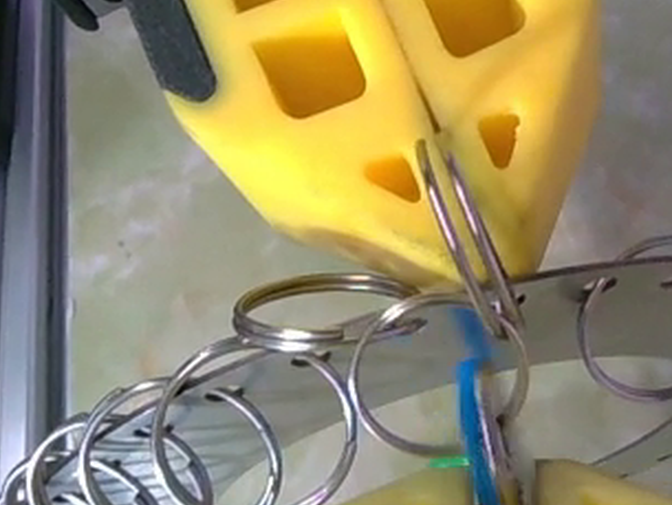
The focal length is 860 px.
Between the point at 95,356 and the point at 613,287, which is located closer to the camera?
the point at 613,287

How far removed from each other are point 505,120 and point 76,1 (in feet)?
0.306

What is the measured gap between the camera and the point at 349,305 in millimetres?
282

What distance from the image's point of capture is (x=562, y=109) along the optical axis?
9.2 centimetres

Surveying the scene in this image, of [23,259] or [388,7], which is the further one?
[23,259]

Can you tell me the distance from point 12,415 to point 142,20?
238mm

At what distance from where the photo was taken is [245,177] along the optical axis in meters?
0.097

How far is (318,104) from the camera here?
102 mm

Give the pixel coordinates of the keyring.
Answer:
(659, 292)

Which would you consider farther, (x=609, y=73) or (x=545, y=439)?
(x=609, y=73)

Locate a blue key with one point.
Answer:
[483,433]

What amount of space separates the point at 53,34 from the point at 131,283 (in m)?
0.146

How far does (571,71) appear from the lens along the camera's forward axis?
0.091 m

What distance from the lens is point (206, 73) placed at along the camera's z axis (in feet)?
0.311

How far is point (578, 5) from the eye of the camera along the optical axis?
0.297 ft

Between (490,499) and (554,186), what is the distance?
0.116ft

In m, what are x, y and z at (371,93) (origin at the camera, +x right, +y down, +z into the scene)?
(0.004, -0.017, 0.092)

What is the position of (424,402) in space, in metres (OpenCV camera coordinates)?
(0.028, 0.047, 0.275)

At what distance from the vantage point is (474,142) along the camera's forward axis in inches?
3.62
